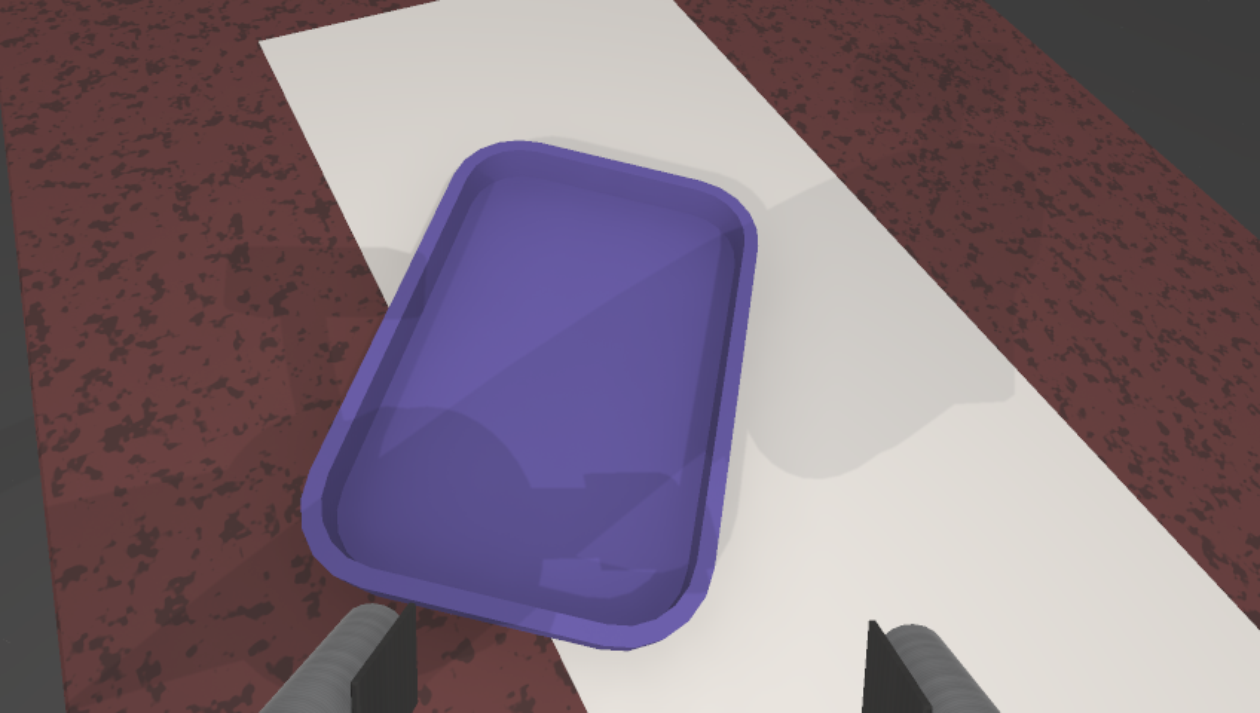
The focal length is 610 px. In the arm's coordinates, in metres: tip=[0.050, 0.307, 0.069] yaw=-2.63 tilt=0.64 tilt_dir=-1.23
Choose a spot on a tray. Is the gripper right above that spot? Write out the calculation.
Tray: pixel (547, 403)
Where the gripper would land, going straight down: (606, 671)
Offset right in the image ≈ -0.026 m
Offset up in the image ≈ 0.086 m
Image right, in the arm's axes = (cos(yaw), sin(yaw)) = (cos(-2.63), sin(-2.63)) = (-0.872, -0.490)
Image up, in the arm's axes = (-sin(yaw), cos(yaw)) = (0.490, -0.872)
Move = offset right * image right + offset up * image up = -0.026 * (-0.872, -0.490) + 0.086 * (0.490, -0.872) = (0.065, -0.062) m
Goal = tip + move = (0.050, 0.307) + (0.065, -0.062) = (0.115, 0.245) m
Distance to move = sqrt(0.065^2 + (-0.062)^2) = 0.090 m
Lined up (within 0.02 m)? 0.090 >= 0.02, so no
